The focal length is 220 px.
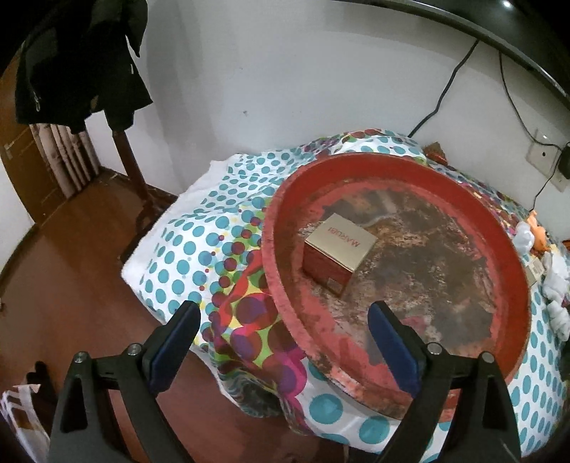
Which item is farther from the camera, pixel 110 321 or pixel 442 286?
pixel 110 321

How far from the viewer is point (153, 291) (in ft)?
1.079

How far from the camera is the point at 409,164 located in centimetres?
27.8

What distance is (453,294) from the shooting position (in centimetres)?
17.4

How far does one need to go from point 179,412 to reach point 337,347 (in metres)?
0.797

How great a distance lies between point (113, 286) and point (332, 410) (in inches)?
46.06

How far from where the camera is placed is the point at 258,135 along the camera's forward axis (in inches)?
23.25

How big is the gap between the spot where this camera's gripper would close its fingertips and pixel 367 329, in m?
0.082

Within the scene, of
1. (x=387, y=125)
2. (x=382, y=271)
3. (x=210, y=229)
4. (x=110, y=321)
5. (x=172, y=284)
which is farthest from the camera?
(x=110, y=321)

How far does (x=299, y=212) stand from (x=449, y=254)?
0.191 m

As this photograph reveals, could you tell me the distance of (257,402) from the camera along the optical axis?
40.2 centimetres

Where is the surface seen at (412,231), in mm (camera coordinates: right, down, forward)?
(154, -13, 232)

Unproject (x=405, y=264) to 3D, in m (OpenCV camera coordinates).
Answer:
(0.125, 0.023, 0.202)

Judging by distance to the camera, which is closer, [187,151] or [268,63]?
[268,63]

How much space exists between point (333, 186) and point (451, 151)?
333mm

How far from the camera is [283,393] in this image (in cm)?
13.6

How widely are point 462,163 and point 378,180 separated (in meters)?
0.276

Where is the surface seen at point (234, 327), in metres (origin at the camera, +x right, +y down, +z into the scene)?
(-0.039, 0.068, 0.164)

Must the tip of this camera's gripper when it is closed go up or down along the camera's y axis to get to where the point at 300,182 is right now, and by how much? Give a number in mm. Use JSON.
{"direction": "up", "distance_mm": 102}

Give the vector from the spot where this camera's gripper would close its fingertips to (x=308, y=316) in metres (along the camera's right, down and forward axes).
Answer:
(0.019, 0.024, 0.037)

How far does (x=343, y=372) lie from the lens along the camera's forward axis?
105 millimetres

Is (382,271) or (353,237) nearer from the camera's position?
(353,237)

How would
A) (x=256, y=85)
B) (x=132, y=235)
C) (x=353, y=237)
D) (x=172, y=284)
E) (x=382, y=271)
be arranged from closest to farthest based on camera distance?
(x=353, y=237)
(x=382, y=271)
(x=172, y=284)
(x=256, y=85)
(x=132, y=235)

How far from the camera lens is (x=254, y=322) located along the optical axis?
16.6 cm

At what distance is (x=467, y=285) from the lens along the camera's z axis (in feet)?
0.587

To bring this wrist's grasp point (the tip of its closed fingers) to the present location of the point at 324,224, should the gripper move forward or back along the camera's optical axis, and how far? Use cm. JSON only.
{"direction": "forward", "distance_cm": 4.3}

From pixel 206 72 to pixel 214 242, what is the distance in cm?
55.1
